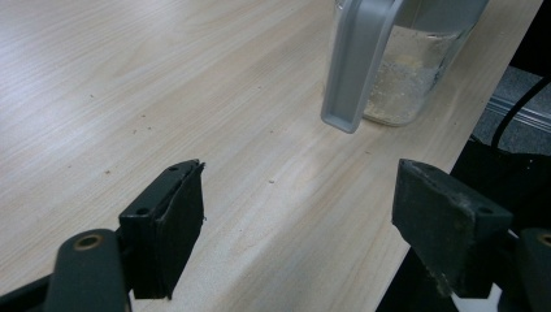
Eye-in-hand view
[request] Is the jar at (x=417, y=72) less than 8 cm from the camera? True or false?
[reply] False.
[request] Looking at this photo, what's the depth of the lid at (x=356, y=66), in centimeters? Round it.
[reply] 13 cm.
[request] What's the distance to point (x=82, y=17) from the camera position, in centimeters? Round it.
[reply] 29 cm.
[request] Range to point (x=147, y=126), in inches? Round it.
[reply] 8 in.
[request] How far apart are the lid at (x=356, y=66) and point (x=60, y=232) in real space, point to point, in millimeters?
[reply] 177 mm.
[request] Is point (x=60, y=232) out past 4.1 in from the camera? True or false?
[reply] True.
